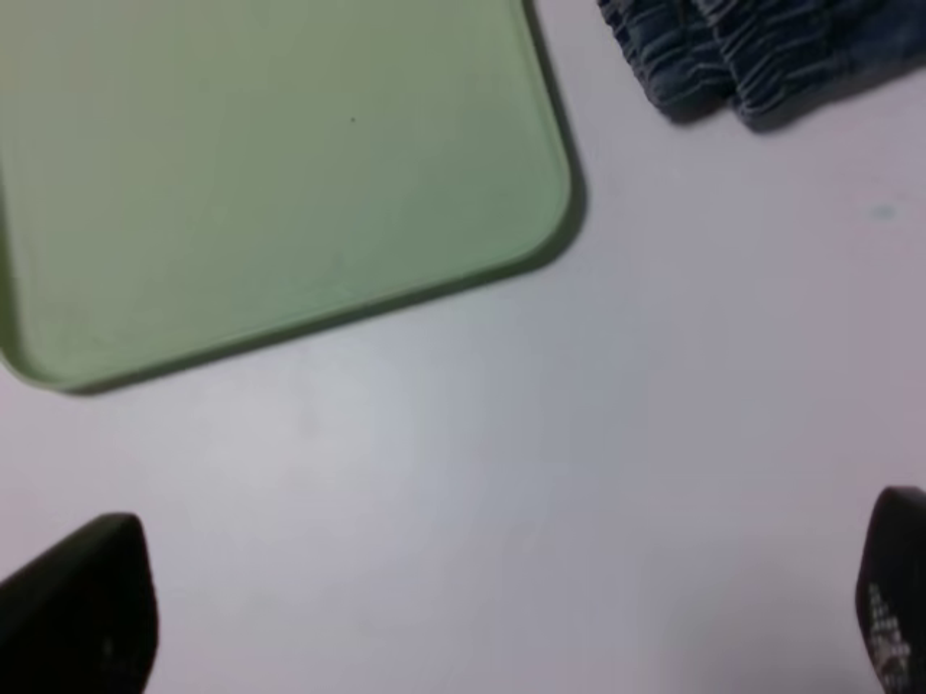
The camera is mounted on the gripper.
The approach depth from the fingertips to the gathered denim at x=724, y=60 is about 9 inches.
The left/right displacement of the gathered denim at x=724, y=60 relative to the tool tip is 3 inches to the right.
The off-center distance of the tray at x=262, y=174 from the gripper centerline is 4 inches to the left.
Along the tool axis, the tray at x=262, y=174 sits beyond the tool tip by 11 inches.
